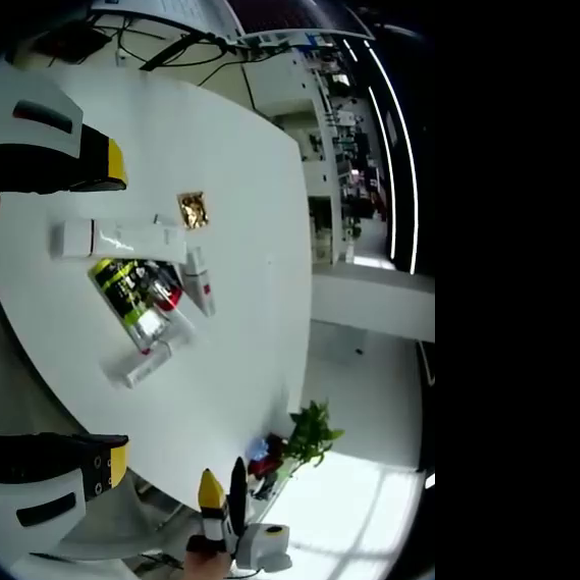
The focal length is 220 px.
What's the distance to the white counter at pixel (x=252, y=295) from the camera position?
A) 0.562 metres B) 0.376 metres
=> A
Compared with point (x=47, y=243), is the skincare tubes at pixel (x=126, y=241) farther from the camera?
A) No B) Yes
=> B
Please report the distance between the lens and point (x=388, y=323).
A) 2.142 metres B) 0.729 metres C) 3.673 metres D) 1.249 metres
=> A
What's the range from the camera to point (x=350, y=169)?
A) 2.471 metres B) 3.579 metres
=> A
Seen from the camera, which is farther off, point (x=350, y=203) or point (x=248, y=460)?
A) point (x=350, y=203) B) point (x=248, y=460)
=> A
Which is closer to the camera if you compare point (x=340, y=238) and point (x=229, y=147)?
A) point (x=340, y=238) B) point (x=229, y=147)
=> B
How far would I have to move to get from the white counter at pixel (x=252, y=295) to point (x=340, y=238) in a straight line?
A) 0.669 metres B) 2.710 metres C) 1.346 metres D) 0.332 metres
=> B
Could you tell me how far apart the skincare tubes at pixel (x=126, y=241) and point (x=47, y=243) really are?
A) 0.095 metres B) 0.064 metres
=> A
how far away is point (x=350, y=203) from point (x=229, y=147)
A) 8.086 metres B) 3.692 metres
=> B
